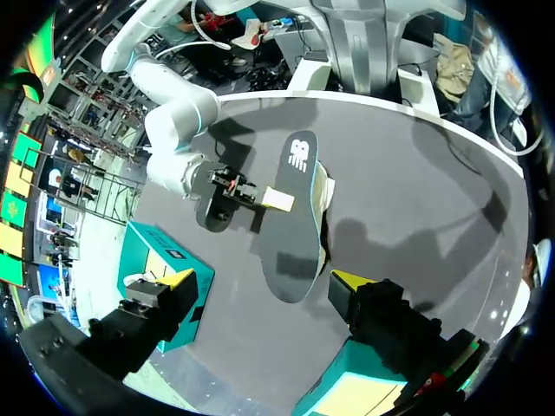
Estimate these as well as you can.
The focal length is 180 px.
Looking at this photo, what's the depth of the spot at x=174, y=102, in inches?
Around 11.7 in
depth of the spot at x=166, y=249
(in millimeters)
Around 479 mm
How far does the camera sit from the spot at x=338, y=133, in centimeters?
Around 44.9 cm
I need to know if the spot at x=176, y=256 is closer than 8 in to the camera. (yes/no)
No
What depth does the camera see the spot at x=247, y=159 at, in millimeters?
Around 541 mm
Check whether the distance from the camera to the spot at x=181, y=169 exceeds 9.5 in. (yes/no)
Yes
